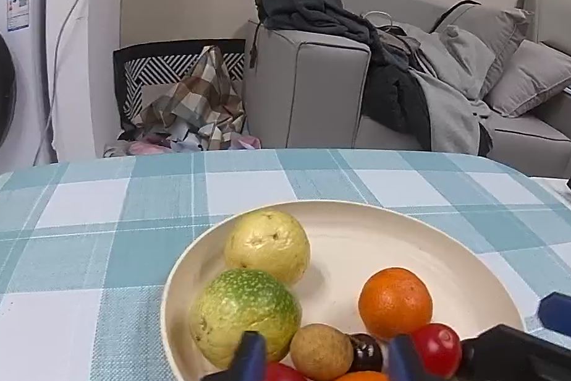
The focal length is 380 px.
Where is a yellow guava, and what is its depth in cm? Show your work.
Position in the image: (268, 245)
Edges: (228, 231), (310, 254)
Size in pixels = √((310 − 228)² + (254 − 231)²) = 85 px
Actual size ≈ 4.5 cm
Depth = focal length × actual size / size in pixels = 380 × 4.5 / 85 = 20.1 cm
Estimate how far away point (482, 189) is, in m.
0.403
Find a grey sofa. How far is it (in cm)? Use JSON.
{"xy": [311, 84], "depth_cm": 81.6}
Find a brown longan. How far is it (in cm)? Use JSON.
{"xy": [321, 351], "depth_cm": 15.4}
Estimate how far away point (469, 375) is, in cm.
17.3
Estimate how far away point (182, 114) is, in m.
1.257
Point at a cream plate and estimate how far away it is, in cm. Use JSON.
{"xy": [460, 252], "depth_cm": 24.5}
